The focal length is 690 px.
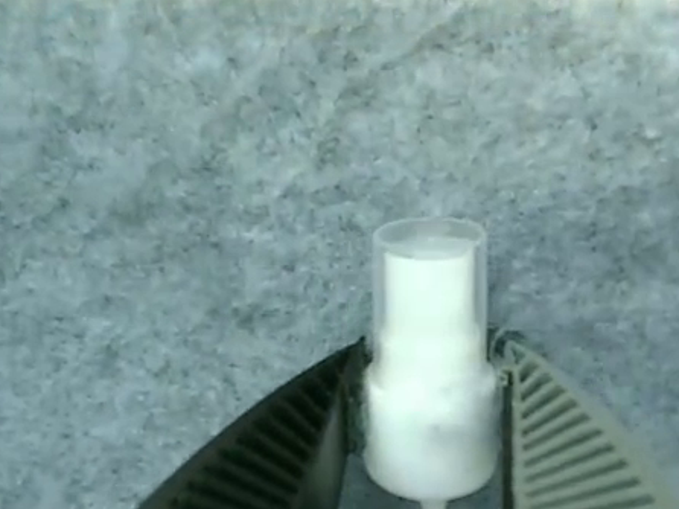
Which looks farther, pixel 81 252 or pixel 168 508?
pixel 81 252

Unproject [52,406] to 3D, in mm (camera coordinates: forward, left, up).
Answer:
(136, 54, -29)

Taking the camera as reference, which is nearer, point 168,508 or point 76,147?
point 168,508

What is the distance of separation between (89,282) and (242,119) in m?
0.041

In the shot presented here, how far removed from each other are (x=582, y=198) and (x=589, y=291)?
0.054ft

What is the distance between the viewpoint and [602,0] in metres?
0.096

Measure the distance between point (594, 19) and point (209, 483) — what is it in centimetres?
8.5

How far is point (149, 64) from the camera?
0.109 metres

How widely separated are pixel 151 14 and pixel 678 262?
3.57 inches

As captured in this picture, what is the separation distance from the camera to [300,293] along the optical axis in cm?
11.9

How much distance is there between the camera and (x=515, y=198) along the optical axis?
10.8 cm

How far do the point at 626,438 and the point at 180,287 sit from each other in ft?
0.252

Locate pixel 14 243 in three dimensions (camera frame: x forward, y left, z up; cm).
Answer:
(12.4, 5.6, 0.2)

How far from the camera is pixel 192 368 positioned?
0.128 meters

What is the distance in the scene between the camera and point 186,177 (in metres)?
0.115

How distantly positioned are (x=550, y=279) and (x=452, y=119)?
31 mm

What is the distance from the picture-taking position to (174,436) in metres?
0.134

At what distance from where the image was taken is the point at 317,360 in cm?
12.4

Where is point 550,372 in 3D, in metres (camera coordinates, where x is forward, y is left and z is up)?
(0.111, -0.035, -0.020)

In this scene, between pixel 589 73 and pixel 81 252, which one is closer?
pixel 589 73

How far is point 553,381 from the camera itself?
109 millimetres
